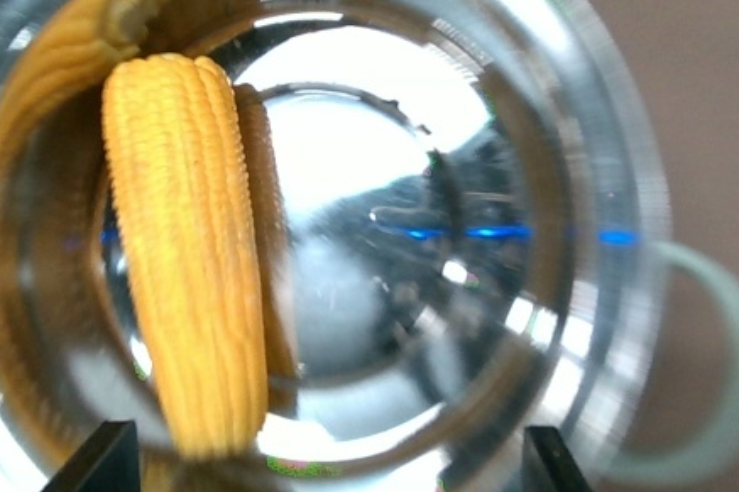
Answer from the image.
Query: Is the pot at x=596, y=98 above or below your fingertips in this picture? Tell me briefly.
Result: In the picture, the pot at x=596, y=98 is above the fingertips.
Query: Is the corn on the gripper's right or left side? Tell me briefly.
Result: Easy: left.
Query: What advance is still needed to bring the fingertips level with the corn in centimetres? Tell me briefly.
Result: It's 7.2 cm.
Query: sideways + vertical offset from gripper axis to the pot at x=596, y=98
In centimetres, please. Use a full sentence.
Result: Move 7.1 cm to the right and 8.6 cm up to align with the pot.
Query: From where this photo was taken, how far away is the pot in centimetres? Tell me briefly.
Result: Its depth is about 18.1 cm.
